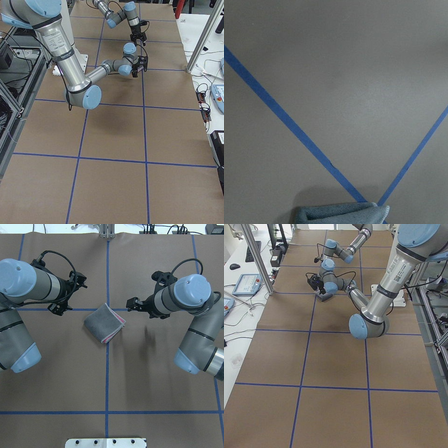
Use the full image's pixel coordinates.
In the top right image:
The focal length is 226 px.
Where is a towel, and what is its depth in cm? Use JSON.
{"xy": [343, 215], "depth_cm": 27.8}
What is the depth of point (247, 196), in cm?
23.9
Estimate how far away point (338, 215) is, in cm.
27.6
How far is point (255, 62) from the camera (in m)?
0.243
